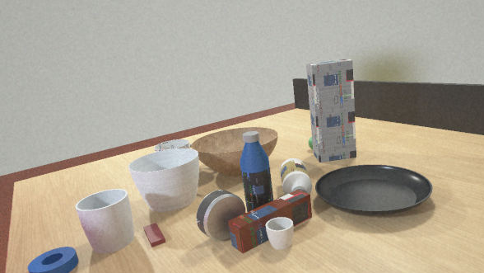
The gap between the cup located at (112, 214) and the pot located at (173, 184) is 5.5 centimeters.
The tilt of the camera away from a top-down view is 75°.
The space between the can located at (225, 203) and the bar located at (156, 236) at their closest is 7.3 centimeters.
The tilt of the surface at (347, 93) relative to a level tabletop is 90°.
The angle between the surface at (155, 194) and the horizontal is 76°.
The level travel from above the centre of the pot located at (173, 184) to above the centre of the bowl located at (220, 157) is 21.3 centimeters.
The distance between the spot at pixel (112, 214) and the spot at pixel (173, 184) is 14.6 centimeters.
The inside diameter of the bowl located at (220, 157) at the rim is 22.7 centimeters.
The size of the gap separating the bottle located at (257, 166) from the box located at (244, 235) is 2.4 centimeters.
